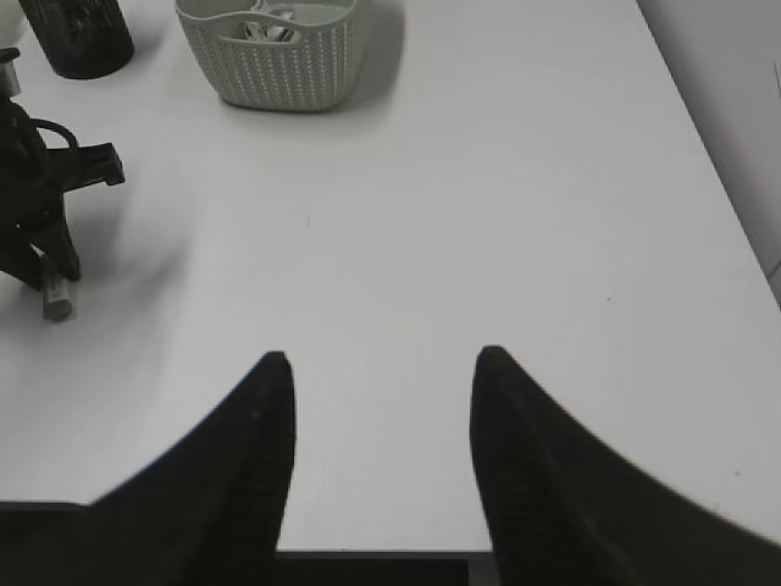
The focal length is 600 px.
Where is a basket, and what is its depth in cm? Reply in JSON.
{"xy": [302, 73], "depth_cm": 48.5}
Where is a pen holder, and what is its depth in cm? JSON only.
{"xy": [82, 36], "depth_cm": 54.0}
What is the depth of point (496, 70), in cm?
56.0
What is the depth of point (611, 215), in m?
0.447
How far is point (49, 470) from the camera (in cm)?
33.4
